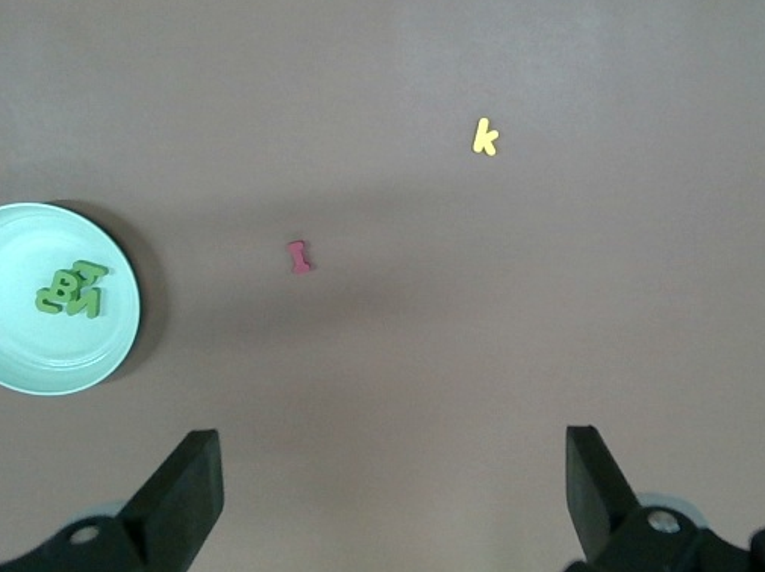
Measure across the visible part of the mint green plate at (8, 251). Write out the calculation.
Physical size ≈ 19.5 cm
Opposite edges: (42, 205), (42, 394)
Size in pixels = 394 - 205 = 189 px
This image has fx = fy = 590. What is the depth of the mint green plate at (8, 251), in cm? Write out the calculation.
Depth = focal length · physical size / size in pixels = 590 · 19.5 / 189 = 60.9 cm
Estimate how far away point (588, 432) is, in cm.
14.0
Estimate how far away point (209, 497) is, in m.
0.141
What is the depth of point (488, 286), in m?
0.605
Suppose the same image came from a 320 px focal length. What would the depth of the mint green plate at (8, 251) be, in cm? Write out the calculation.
Depth = focal length · physical size / size in pixels = 320 · 19.5 / 189 = 33.0 cm
